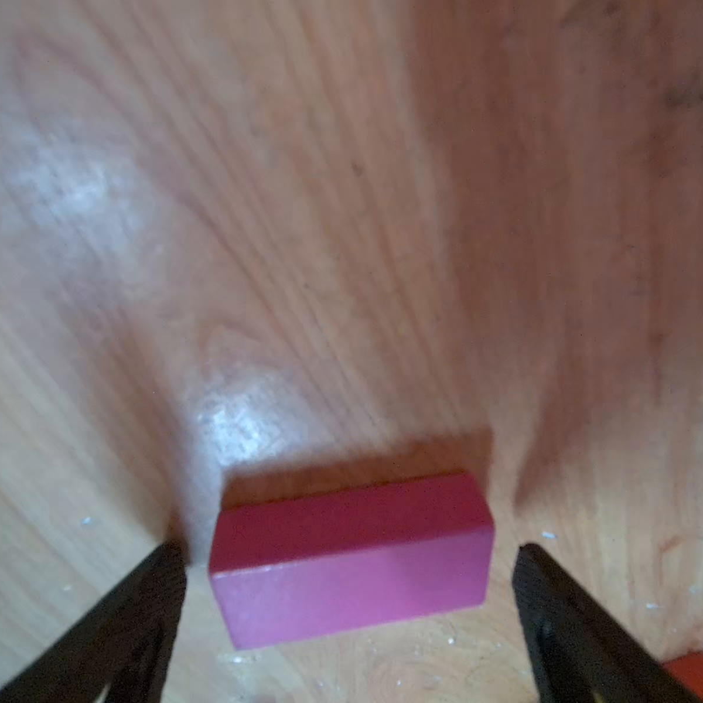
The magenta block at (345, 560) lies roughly 1.6 cm from the fingertips.
